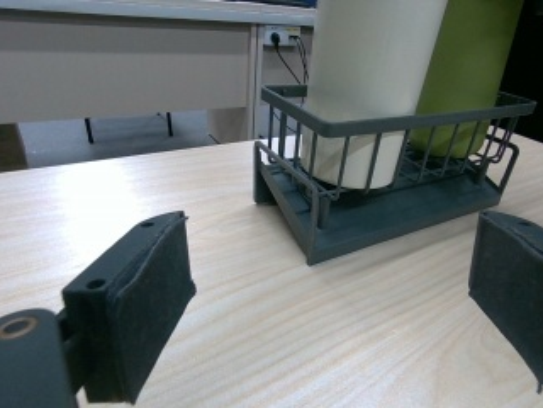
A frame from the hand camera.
depth check: the spot at 201,77 vs the spot at 343,189, which is farther
Tell me briefly.

The spot at 201,77.

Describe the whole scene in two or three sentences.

A dark wire rack on a light wood-grain table holds a white cylindrical container and a green one. Two dark gripper fingers show at the left and right edges. Behind the table there's another desk with a plug in a socket beside it.

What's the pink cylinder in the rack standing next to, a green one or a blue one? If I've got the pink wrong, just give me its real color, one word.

White

Out of the spot at 377,53 and the basket at 384,215, which is closer in? Tell me briefly.

The spot at 377,53, by the look of it.

What's the depth to the spot at 63,131? Roughly is fine. Tell me briefly.

210 centimetres from the camera.

How far does the camera sit from the spot at 95,169? Roughly is fine. Answer in a sentence.

The depth is 38 centimetres.

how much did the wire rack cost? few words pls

Can't tell from the photo

